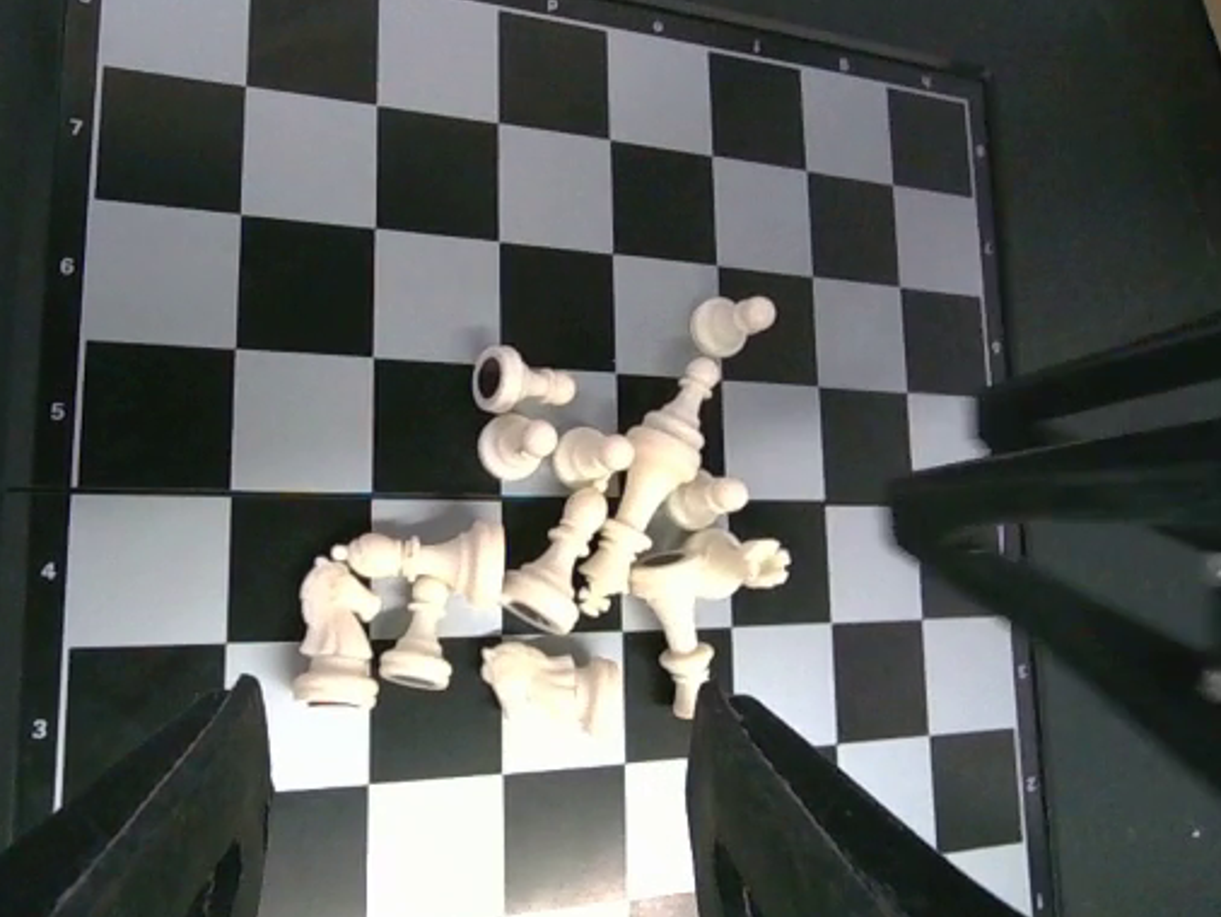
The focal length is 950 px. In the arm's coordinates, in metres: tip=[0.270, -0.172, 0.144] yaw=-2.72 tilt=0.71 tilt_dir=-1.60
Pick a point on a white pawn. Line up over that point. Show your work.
White pawn: pixel (512, 440)
Going straight down, the gripper lands at: (302, 660)
Error right in the image ≈ 0.046 m
Error up in the image ≈ 0.049 m
Image right, in the arm's axes = (cos(yaw), sin(yaw)) = (cos(-2.72), sin(-2.72)) = (-0.912, -0.409)
Image up, in the arm's axes = (-sin(yaw), cos(yaw)) = (0.409, -0.912)
Move = error right × image right + error up × image up = 0.046 × (-0.912, -0.409) + 0.049 × (0.409, -0.912) = (-0.022, -0.064) m
Goal = tip + move = (0.270, -0.172) + (-0.022, -0.064) = (0.248, -0.236) m
Length of the move = √((-0.022)² + (-0.064)²) = 0.068 m
Lined up to begin with (within 0.02 m)? 0.068 ≥ 0.02, so no
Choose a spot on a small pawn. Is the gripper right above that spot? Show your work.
Small pawn: pixel (700, 500)
Going straight down, the gripper lands at: (302, 660)
Error right in the image ≈ 0.095 m
Error up in the image ≈ 0.036 m
Image right, in the arm's axes = (cos(yaw), sin(yaw)) = (cos(-2.72), sin(-2.72)) = (-0.912, -0.409)
Image up, in the arm's axes = (-sin(yaw), cos(yaw)) = (0.409, -0.912)
Move = error right × image right + error up × image up = 0.095 × (-0.912, -0.409) + 0.036 × (0.409, -0.912) = (-0.072, -0.072) m
Goal = tip + move = (0.270, -0.172) + (-0.072, -0.072) = (0.198, -0.244) m
Length of the move = √((-0.072)² + (-0.072)²) = 0.102 m
Lined up (within 0.02 m)? 0.102 ≥ 0.02, so no
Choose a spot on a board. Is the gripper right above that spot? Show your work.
Board: pixel (353, 162)
Going straight down, the gripper lands at: (302, 660)
Error right in the image ≈ 0.009 m
Error up in the image ≈ 0.115 m
Image right, in the arm's axes = (cos(yaw), sin(yaw)) = (cos(-2.72), sin(-2.72)) = (-0.912, -0.409)
Image up, in the arm's axes = (-sin(yaw), cos(yaw)) = (0.409, -0.912)
Move = error right × image right + error up × image up = 0.009 × (-0.912, -0.409) + 0.115 × (0.409, -0.912) = (0.039, -0.109) m
Goal = tip + move = (0.270, -0.172) + (0.039, -0.109) = (0.309, -0.281) m
Length of the move = √(0.039² + (-0.109)²) = 0.116 m
Lined up (within 0.02 m)? 0.116 ≥ 0.02, so no
